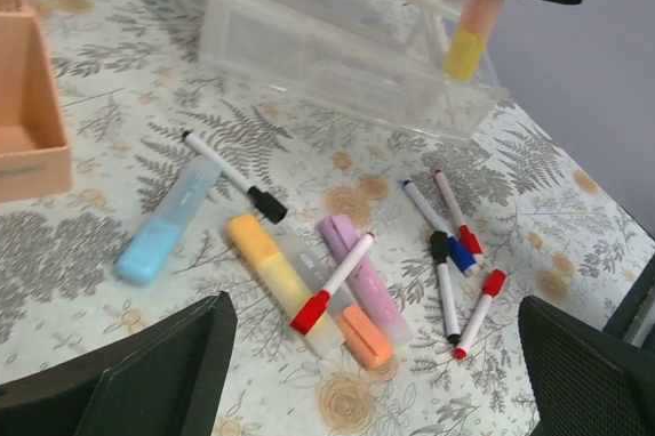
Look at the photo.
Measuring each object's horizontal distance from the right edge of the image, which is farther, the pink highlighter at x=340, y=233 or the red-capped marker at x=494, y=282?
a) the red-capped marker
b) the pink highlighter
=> b) the pink highlighter
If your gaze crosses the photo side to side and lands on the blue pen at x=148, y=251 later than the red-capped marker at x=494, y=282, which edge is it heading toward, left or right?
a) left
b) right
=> a) left
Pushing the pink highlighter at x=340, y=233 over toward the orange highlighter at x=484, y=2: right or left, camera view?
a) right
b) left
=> a) right
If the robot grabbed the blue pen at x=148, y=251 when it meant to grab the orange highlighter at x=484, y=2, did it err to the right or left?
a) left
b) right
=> a) left
